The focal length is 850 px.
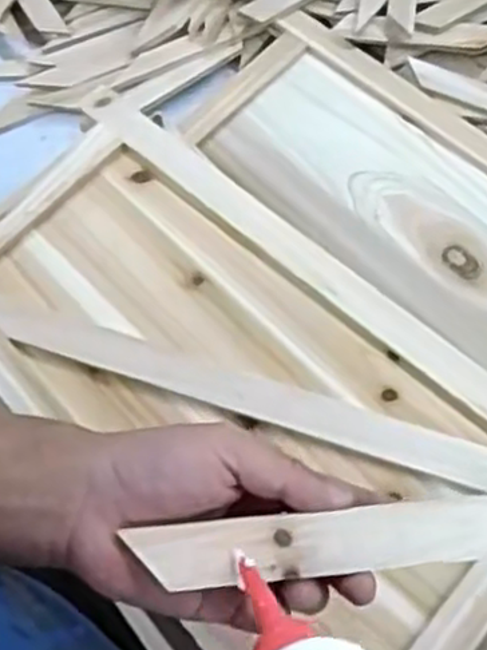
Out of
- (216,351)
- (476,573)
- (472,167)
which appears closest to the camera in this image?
(476,573)

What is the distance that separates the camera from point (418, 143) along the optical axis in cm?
77.4

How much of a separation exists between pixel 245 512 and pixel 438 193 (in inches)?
17.31

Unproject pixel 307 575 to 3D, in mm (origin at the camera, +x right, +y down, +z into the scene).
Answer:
(29, 112, 403)

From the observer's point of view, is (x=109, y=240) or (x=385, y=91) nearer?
(x=109, y=240)

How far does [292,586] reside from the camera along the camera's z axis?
0.401m

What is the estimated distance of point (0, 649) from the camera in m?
0.367

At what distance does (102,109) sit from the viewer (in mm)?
653

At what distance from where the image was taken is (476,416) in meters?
0.567

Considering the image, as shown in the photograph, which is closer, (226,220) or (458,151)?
(226,220)

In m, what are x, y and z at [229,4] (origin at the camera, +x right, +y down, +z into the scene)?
(-0.014, -0.327, 0.830)

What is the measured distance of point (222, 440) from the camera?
407 mm

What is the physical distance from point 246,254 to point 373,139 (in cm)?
22.9

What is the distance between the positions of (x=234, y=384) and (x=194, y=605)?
0.185m

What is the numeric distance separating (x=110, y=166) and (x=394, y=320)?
242mm

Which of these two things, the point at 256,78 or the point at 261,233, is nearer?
the point at 261,233

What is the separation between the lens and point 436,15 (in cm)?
82.5

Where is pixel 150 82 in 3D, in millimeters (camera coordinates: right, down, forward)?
(-92, -239, 812)

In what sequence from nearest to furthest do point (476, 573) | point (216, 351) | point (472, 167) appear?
1. point (476, 573)
2. point (216, 351)
3. point (472, 167)

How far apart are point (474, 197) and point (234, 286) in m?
0.277

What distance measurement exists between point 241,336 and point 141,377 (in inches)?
2.92

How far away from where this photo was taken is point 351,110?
0.786 meters

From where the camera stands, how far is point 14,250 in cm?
62.2
